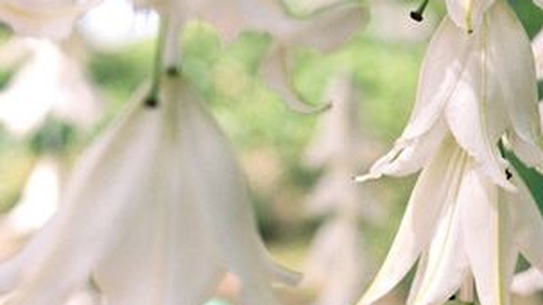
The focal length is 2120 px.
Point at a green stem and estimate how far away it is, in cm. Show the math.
Pixel: (158, 63)
Edge pixels: (151, 106), (165, 17)
Span in pixels = √((165 - 151)² + (106 - 17)²) = 90 px
Physical span ≈ 3.5 cm
Depth = focal length × physical span / span in pixels = 2120 × 3.5 / 90 = 82.4 cm
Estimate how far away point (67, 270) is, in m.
0.787
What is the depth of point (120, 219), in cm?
79.1
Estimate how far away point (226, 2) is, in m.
0.796
